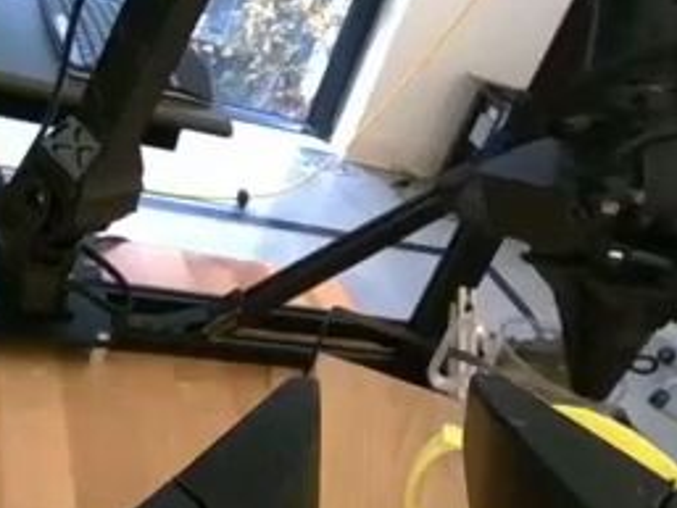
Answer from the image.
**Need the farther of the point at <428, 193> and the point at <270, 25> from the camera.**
the point at <270, 25>

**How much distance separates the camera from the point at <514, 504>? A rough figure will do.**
about 8 cm

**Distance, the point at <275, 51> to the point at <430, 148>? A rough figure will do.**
about 77 cm

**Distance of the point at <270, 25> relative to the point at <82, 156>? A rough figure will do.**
about 306 cm

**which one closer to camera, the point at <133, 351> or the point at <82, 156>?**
the point at <82, 156>

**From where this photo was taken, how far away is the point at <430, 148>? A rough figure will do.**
about 360 cm

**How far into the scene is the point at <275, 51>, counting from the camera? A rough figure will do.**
about 358 cm

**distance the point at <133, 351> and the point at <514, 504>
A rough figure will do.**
about 66 cm

